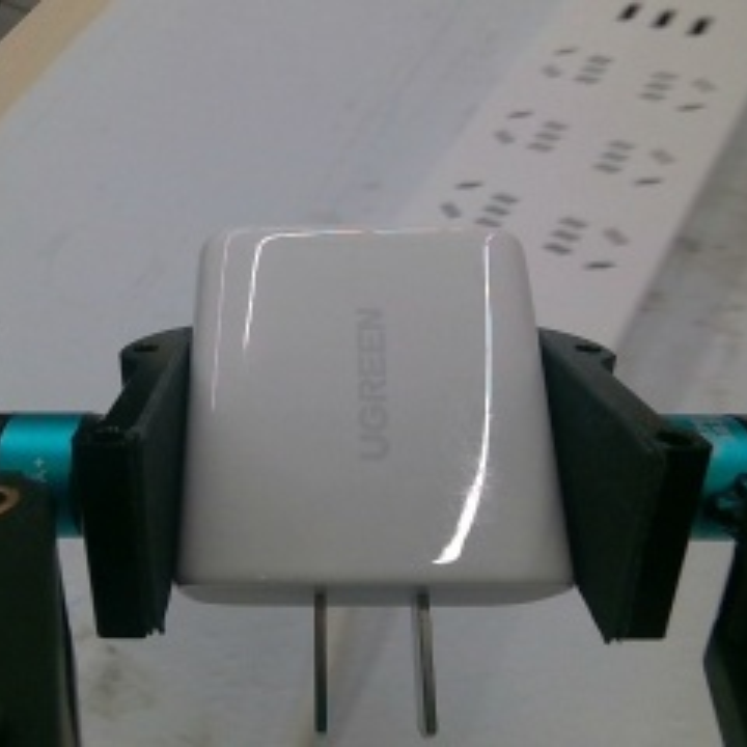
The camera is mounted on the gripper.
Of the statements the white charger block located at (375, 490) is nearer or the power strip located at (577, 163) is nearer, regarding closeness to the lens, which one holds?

The white charger block is nearer.

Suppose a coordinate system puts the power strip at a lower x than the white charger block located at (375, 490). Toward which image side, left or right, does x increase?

Left.

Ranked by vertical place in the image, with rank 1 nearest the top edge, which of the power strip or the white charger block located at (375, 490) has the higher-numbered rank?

The white charger block.

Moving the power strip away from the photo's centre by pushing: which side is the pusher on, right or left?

Left.

